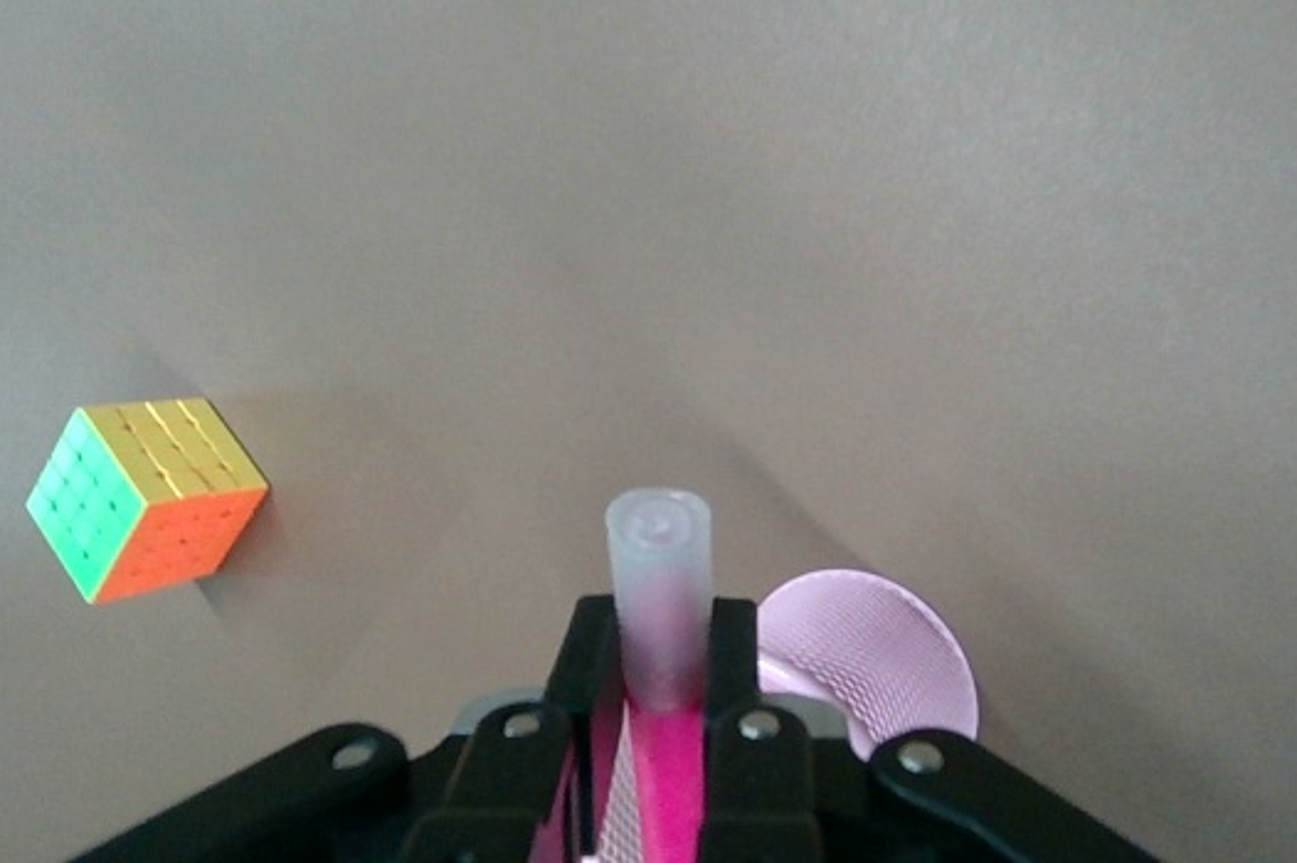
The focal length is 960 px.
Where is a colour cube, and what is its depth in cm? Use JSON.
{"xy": [149, 499], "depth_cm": 38.0}
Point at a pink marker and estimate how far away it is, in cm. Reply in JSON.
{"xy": [662, 758], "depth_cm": 15.8}
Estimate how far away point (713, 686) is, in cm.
13.2
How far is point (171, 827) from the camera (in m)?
0.10
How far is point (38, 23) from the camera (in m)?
0.50
